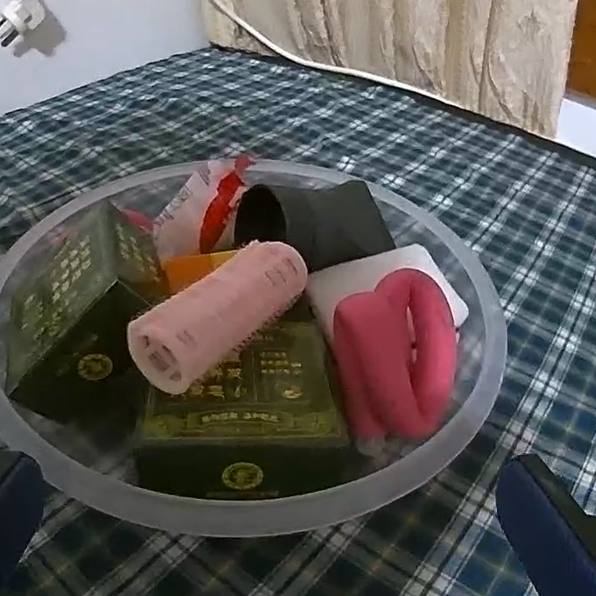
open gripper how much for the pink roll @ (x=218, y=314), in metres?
0.026
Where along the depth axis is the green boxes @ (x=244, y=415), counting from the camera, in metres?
0.163
